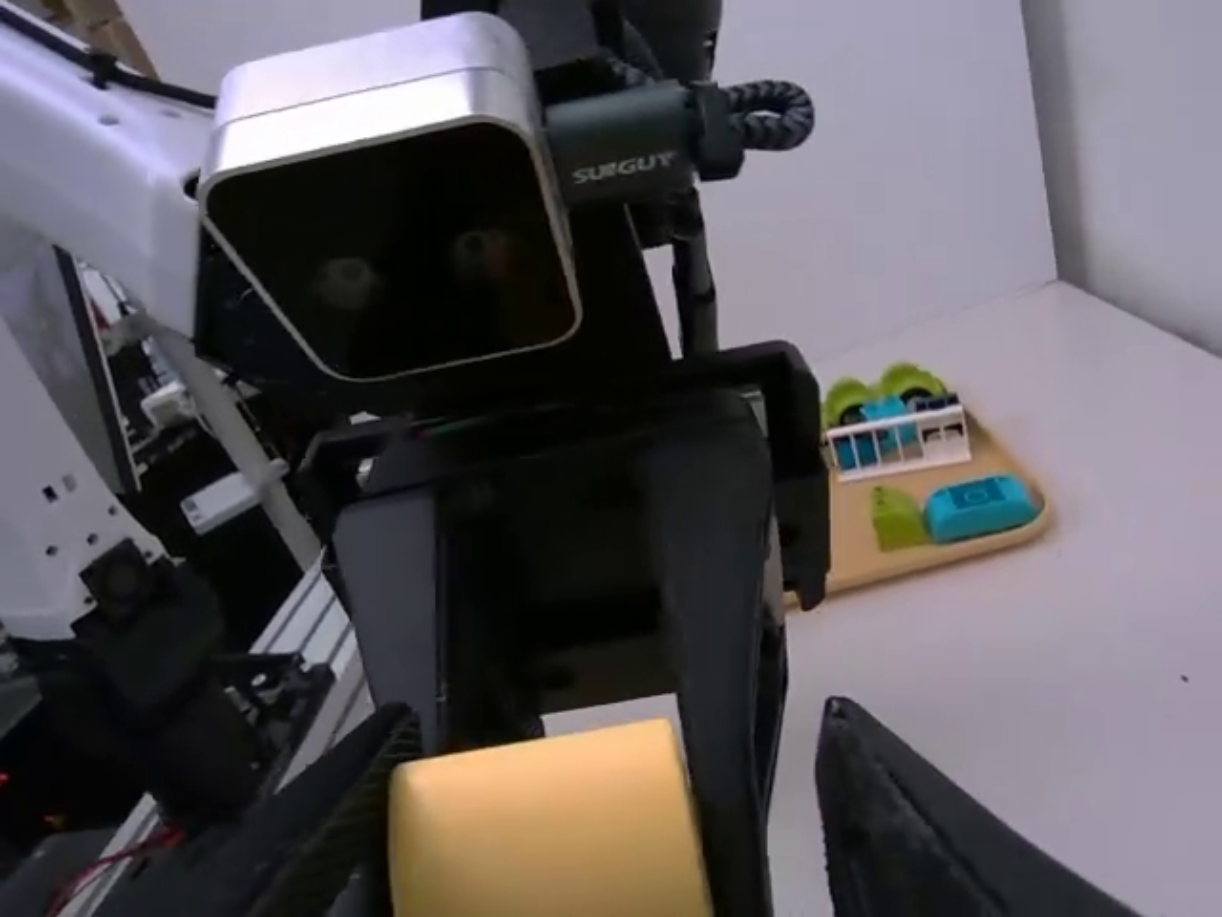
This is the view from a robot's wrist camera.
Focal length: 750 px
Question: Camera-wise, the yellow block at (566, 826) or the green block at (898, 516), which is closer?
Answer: the yellow block

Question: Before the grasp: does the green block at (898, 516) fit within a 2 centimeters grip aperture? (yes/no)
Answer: no

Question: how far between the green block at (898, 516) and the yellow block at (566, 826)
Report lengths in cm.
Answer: ~44.7 centimeters

